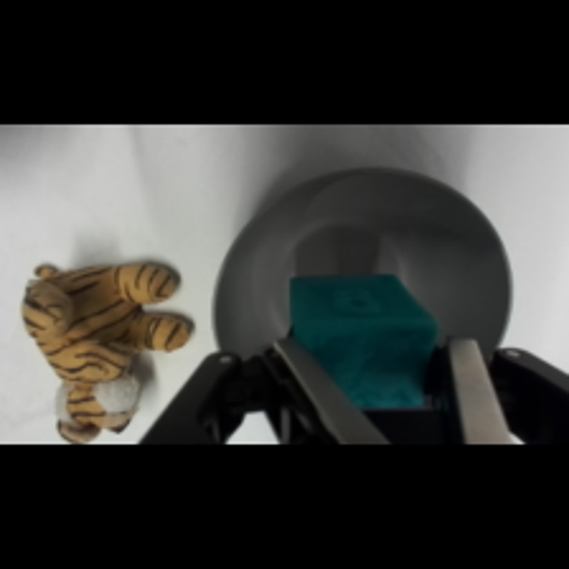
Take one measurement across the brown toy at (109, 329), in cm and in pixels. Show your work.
Actual span ≈ 11.0 cm
Endpoints: (90, 270), (136, 410)
Apparent span = sqrt((136 - 90)^2 + (410 - 270)^2) = 147 px
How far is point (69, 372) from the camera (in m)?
0.20
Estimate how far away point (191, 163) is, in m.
0.21
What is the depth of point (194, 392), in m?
0.09
